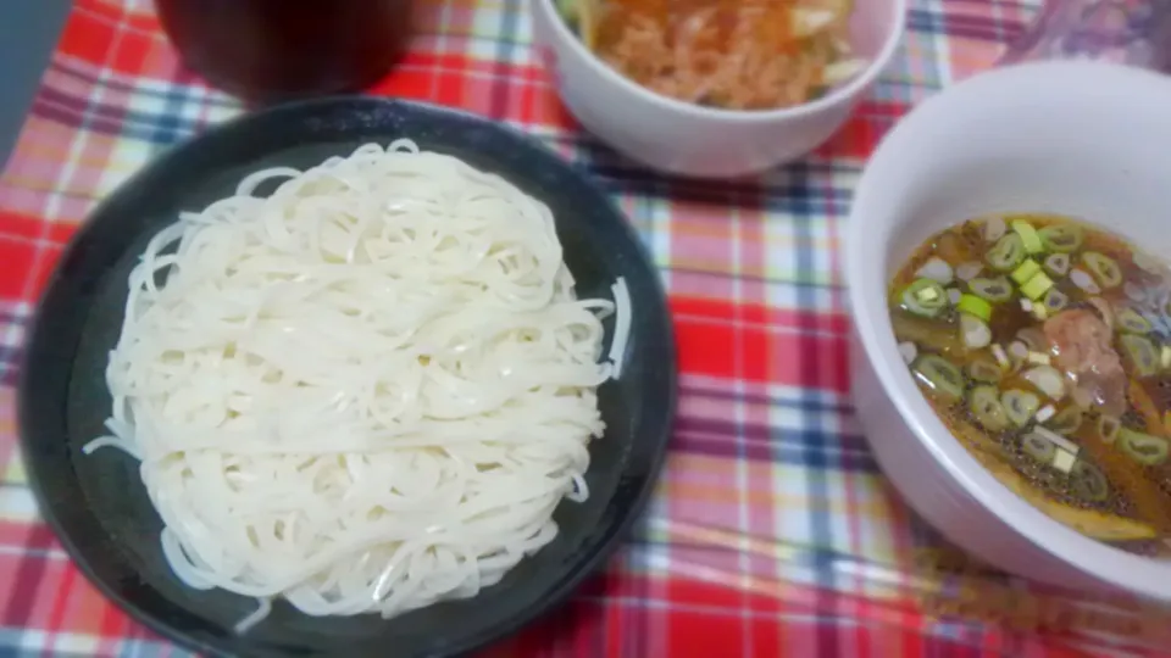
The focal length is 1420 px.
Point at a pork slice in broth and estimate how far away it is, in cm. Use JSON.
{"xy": [1088, 360], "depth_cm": 46.6}
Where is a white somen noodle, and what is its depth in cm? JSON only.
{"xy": [358, 382], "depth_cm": 45.5}
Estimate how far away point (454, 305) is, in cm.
48.0
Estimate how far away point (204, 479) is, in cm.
44.5
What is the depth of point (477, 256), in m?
0.491
